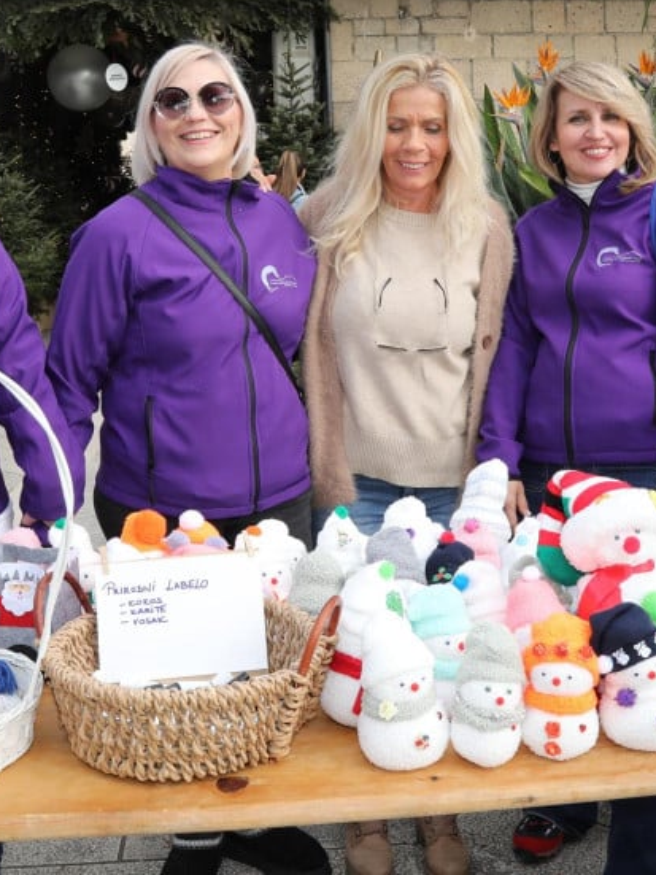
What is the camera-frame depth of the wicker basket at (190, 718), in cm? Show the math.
Edge pixels: (44, 677), (332, 656)
Real size parallel to the image plane ≈ 37.8 cm
Apparent size = √((332 − 44)² + (677 − 656)²) = 289 px
Focal length ≈ 1050 px
Depth = focal length × real size / apparent size = 1050 × 37.8 / 289 = 137.3 cm
